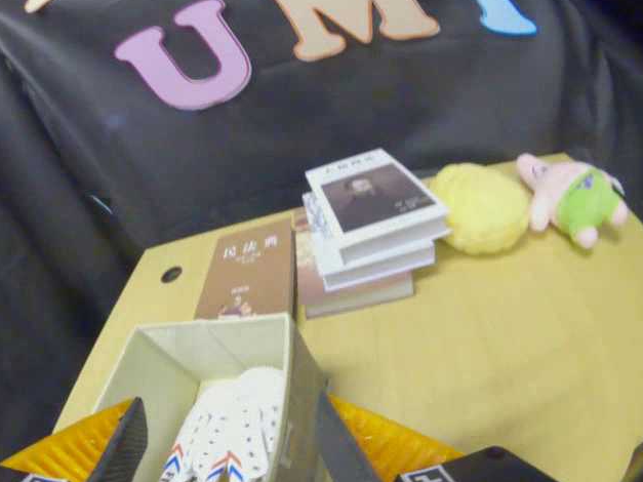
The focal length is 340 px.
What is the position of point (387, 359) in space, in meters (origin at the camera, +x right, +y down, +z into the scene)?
(0.095, 0.174, 0.418)

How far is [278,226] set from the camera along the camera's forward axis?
679mm

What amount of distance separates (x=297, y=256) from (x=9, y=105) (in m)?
0.95

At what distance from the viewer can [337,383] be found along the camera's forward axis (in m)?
0.41

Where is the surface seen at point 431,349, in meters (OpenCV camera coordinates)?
(0.154, 0.156, 0.414)

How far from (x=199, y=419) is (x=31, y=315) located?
2.114 ft

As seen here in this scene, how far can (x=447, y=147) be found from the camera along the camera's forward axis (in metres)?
0.78

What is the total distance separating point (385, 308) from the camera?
48.7 cm

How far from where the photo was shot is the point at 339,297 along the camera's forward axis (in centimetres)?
48.6

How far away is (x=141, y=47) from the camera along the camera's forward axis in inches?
24.57

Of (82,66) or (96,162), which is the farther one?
(96,162)

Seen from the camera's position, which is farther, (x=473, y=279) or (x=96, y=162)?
(x=96, y=162)

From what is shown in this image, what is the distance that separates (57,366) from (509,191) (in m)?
1.11

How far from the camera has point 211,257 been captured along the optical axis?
71.6 centimetres

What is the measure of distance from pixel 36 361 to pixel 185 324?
26.12 inches

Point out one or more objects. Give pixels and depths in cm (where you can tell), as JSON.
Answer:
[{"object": "wooden table", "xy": [522, 356]}, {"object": "brown book", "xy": [247, 274], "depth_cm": 57.8}, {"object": "open beige storage box", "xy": [169, 366], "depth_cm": 37.1}, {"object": "yellow plush ball", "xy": [480, 208], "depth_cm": 47.1}]

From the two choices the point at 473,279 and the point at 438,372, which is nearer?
the point at 438,372

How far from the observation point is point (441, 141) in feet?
2.53
